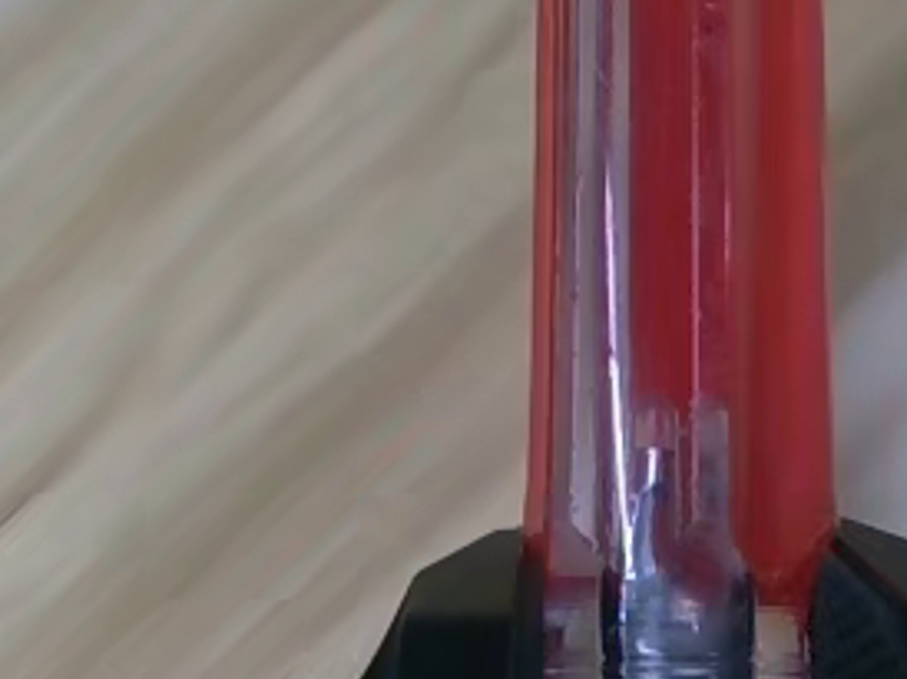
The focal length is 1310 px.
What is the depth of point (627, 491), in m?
0.098
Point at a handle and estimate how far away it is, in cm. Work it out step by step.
Pixel: (680, 213)
Opposite edges: (534, 332), (825, 332)
Size in the image = 825 − 534 = 291 px
Physical size ≈ 2.3 cm
Depth = focal length × physical size ÷ size in the image = 1310 × 2.3 ÷ 291 = 10.4 cm
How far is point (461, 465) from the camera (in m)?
0.160
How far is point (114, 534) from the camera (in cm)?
17.5
